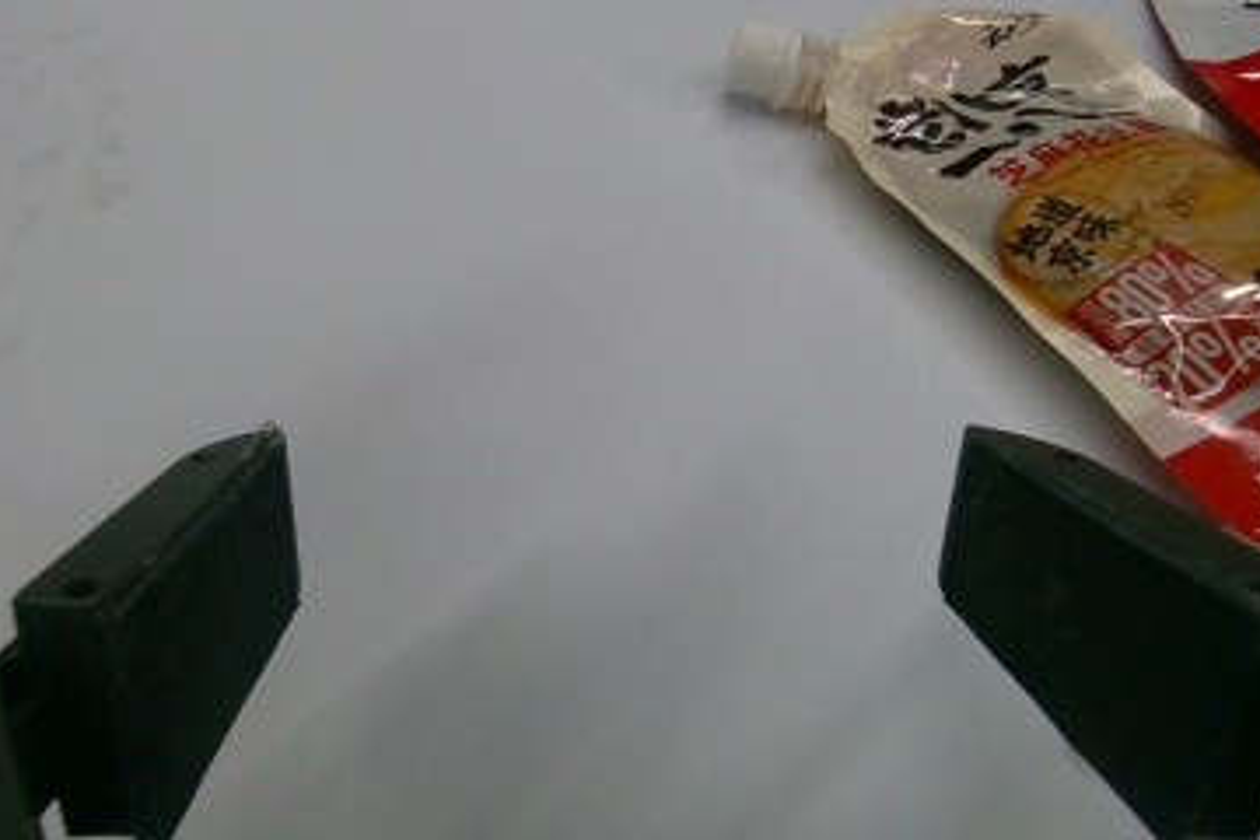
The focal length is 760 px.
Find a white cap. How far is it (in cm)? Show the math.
Location: (778, 61)
Edge pixels: (733, 55), (824, 79)
Span in the image = √((824 − 733)² + (79 − 55)²) = 94 px
Real span ≈ 2.5 cm
Depth = focal length × real span ÷ span in the image = 760 × 2.5 ÷ 94 = 20.2 cm
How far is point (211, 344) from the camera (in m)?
0.178
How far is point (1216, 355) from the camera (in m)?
0.137
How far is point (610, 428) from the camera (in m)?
0.158
